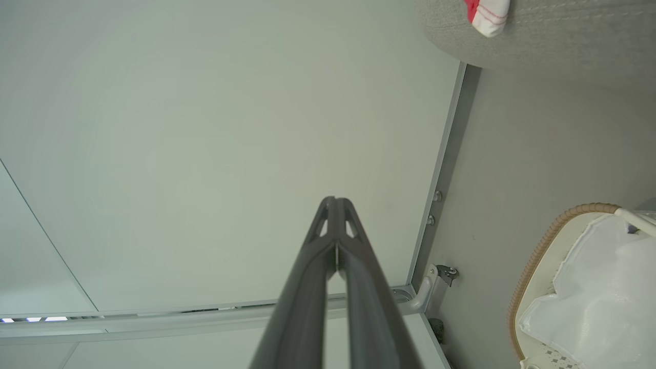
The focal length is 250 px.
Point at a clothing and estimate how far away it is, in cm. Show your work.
Pixel: (484, 16)
Opposite edges: (468, 18), (506, 18)
Size in the image = 506 - 468 = 38 px
True size ~ 2.9 cm
Depth = focal length * true size / size in the image = 250 * 2.9 / 38 = 19.1 cm
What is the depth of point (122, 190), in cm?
70.1
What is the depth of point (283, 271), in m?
0.93
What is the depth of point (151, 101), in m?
0.61
